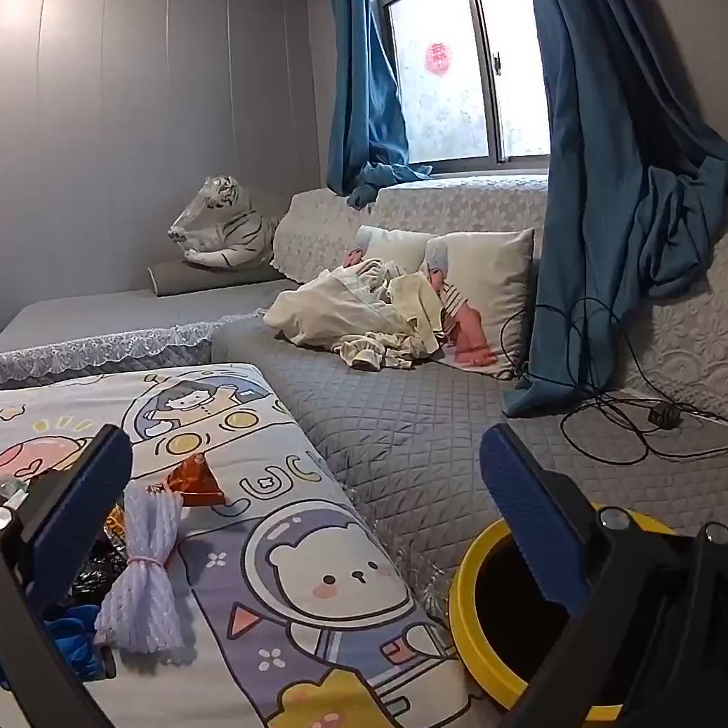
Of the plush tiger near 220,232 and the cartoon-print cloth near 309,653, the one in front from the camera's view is the cartoon-print cloth.
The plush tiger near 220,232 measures 54.3cm across.
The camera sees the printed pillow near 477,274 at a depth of 106.1cm.
